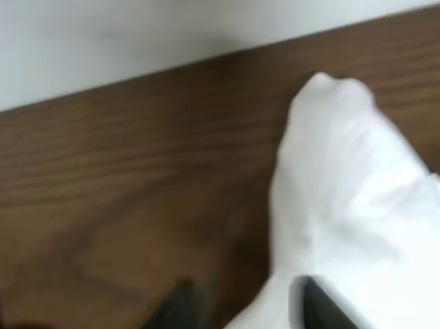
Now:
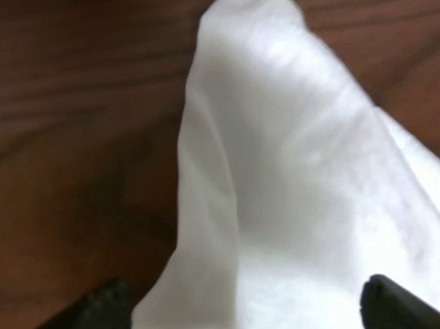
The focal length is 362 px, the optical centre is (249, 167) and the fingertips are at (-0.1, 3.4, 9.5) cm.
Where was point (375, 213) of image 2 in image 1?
[427, 263]
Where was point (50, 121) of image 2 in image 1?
[174, 172]
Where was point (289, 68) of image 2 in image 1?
[359, 141]
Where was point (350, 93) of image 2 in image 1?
[409, 163]
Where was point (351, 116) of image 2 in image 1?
[410, 182]
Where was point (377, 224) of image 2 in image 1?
[428, 272]
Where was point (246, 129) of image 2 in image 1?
[324, 187]
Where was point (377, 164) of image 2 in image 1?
[430, 223]
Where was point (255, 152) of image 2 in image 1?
[330, 206]
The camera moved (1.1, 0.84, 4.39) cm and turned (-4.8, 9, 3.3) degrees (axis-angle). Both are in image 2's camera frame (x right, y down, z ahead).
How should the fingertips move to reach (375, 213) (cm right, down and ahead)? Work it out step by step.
Same point in image 1: (427, 263)
Lens distortion: small, but the shift is too small to rely on once the turn is undone
Depth by eye ~ 13.3 cm
Right of the camera = (x - centre x) * depth / focal length = (375 - 249) * 13.3 / 362 = 4.6 cm
Down from the camera = (y - centre y) * depth / focal length = (213 - 167) * 13.3 / 362 = 1.7 cm
From the fingertips = (right, down, depth) - fingertips = (4.6, 1.7, 13.3) - (-0.1, 3.4, 9.5) = (4.7, -1.7, 3.8) cm
Between the fingers? no
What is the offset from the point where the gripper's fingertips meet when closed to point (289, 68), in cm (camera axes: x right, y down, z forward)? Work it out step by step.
Same point in image 1: (359, 141)
Lens distortion: small
Without the rotation = (359, 141) rotated by (4.8, -9, -3.3) degrees = (298, 107)
Parallax in y = 107 - 68 = 39 px
Pixels from centre = 107 - 167 = -60 px
Depth = (focal length * move down - pixels from centre * move ahead) / parallax = (362 * 0.84 - (-60) * 4.39) / 39 = (304.08 - (-263.4)) / 39 = 567.48 / 39 = 14.6 cm
Right of the camera = (x - centre x) * depth / focal length = (289 - 249) * 14.6 / 362 = 1.6 cm
Down from the camera = (y - centre y) * depth / focal length = (68 - 167) * 14.6 / 362 = -4.0 cm
From the fingertips = (right, down, depth) - fingertips = (1.6, -4.0, 14.6) - (-0.1, 3.4, 9.5) = (1.7, -7.4, 5.1) cm
Between the fingers? no
